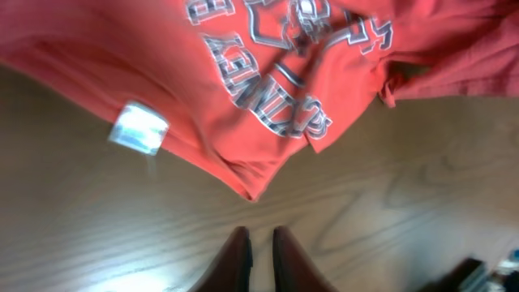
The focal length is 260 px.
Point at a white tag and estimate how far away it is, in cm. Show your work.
Pixel: (139, 130)
Opposite edges: (131, 148), (149, 108)
Span in the image = sqrt((149 - 131)^2 + (148 - 108)^2) = 44 px
True span ≈ 3.5 cm
Distance from the camera = focal length * true span / span in the image = 260 * 3.5 / 44 = 20.7 cm
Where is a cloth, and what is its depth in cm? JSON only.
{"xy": [262, 72], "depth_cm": 26.3}
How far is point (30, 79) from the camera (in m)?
0.184
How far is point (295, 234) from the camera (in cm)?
28.9
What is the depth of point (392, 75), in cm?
36.7
